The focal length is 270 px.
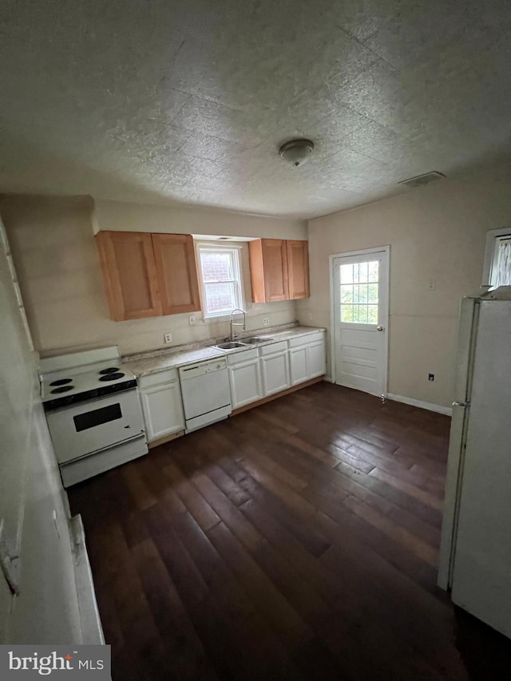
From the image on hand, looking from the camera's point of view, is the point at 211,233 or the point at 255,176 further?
the point at 211,233

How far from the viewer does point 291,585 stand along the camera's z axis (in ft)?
4.96

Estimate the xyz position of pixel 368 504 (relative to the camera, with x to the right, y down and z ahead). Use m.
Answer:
(0.83, 1.20, 2.00)

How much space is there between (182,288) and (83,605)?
2.67m

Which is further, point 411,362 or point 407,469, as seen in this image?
point 411,362

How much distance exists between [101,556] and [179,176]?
9.27 feet

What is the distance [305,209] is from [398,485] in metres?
3.23

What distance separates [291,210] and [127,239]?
2.05m

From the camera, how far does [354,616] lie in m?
1.35

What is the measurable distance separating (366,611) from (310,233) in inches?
166

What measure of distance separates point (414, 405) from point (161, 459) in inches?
120

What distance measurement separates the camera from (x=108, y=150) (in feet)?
5.83

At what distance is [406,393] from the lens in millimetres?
3521

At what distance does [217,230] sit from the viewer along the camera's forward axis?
341cm

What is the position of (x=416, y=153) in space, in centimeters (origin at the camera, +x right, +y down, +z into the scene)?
(125, -145, 212)

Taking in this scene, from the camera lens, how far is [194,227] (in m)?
3.24

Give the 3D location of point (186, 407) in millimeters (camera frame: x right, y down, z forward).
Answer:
(-775, 752, 3059)

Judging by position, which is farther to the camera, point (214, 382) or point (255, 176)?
point (214, 382)

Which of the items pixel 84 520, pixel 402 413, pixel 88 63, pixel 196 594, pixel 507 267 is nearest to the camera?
pixel 88 63

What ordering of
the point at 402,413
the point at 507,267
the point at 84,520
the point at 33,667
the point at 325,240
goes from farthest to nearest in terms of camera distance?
the point at 325,240, the point at 402,413, the point at 507,267, the point at 84,520, the point at 33,667

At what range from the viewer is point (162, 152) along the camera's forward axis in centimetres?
184

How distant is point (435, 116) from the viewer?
1.62 metres

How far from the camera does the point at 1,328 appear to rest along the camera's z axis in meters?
1.07
